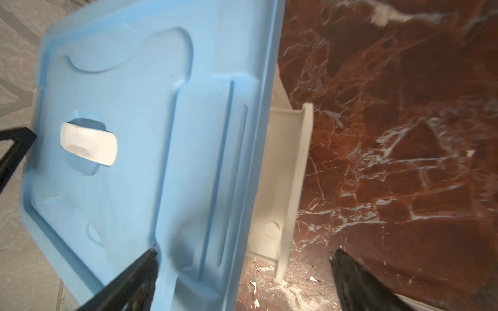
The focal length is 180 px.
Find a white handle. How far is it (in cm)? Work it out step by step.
Pixel: (92, 144)
Opposite edges: (85, 158), (92, 129)
Size in the image = √((92 − 85)² + (158 − 129)²) = 30 px
Actual size ≈ 2.5 cm
Depth = focal length × actual size / size in the image = 180 × 2.5 / 30 = 15.0 cm
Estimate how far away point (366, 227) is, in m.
0.202
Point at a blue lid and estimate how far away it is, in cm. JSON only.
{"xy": [154, 71], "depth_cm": 11.5}
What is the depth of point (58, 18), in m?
0.474
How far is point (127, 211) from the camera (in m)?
0.120
